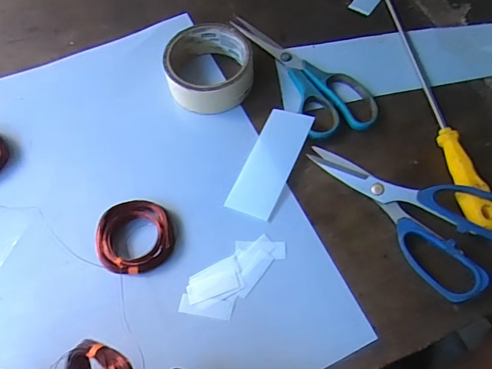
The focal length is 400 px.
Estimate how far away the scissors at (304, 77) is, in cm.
42.9
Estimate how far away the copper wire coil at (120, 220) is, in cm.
35.1
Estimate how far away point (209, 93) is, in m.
0.40
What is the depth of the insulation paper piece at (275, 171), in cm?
38.4
